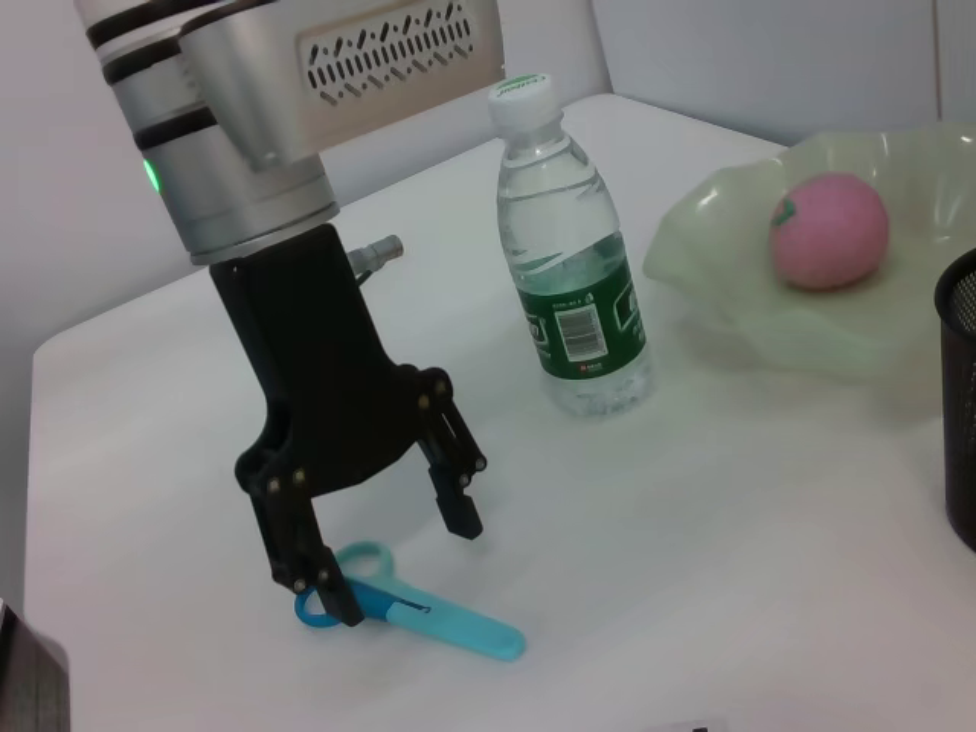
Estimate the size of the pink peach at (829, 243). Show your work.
Real span ≈ 6.5 cm
Opposite edges: (829, 174), (829, 290)
Apparent span = 290 - 174 = 116 px
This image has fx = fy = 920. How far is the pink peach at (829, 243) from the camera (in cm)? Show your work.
Distance from the camera = focal length * real span / apparent span = 920 * 6.5 / 116 = 51.6 cm
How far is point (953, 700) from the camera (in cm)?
31.6
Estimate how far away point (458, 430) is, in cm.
40.7
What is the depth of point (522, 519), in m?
0.453
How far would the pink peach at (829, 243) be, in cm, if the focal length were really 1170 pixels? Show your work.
Distance from the camera = focal length * real span / apparent span = 1170 * 6.5 / 116 = 65.6 cm
